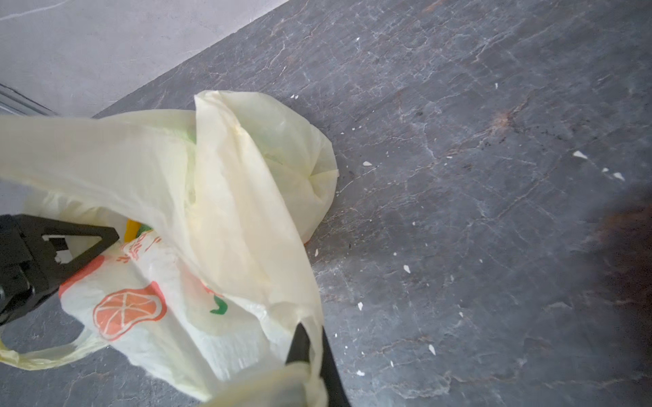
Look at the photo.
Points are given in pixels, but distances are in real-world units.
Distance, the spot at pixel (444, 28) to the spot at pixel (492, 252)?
236 mm

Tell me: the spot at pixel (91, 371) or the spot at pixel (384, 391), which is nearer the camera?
the spot at pixel (384, 391)

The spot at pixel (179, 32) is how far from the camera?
461 mm

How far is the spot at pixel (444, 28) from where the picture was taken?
258 mm

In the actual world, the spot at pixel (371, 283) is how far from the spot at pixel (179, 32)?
566 mm

